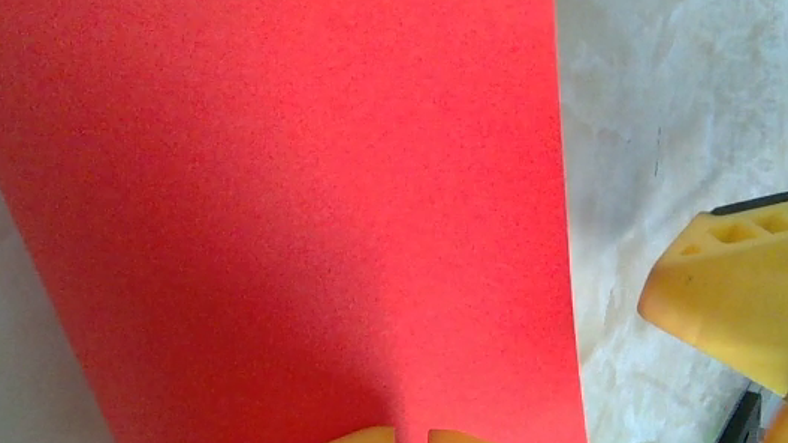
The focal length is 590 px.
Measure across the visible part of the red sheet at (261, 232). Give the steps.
Real span ~ 8.6 cm
Endpoints: (27, 248), (564, 212)
Apparent span = sqrt((564 - 27)**2 + (248 - 212)**2) = 538 px
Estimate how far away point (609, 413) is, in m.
0.250
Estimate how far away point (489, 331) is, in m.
0.108
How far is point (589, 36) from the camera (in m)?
0.195
